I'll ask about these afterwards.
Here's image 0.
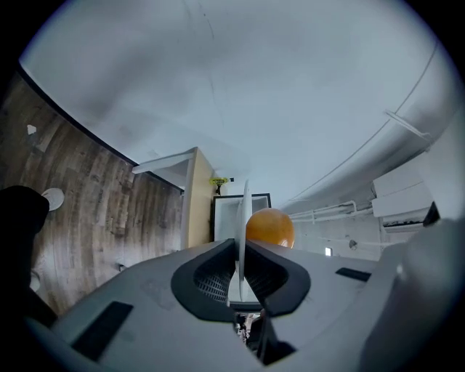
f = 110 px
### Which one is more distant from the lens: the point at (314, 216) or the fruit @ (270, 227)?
point at (314, 216)

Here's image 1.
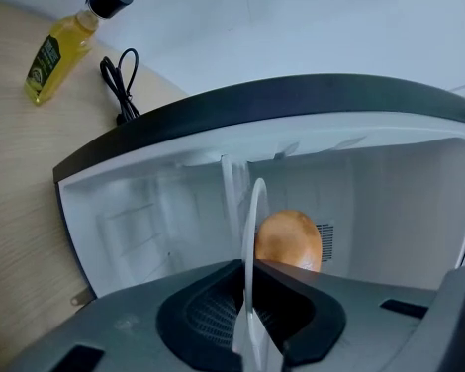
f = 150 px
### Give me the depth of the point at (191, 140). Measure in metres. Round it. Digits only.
0.07

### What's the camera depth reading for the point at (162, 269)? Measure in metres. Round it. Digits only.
0.26

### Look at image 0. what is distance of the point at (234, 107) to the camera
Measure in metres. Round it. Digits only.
0.45

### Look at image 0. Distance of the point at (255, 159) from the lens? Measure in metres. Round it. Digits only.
0.88

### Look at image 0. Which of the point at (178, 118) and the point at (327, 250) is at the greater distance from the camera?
point at (327, 250)

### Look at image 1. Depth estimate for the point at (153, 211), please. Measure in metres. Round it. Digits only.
0.27

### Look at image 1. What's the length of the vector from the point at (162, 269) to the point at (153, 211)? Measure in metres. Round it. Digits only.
0.12

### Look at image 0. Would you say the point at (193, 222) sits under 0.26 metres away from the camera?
No

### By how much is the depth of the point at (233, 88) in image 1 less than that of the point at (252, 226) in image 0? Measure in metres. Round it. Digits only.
0.05

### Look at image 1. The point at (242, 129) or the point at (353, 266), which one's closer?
point at (242, 129)

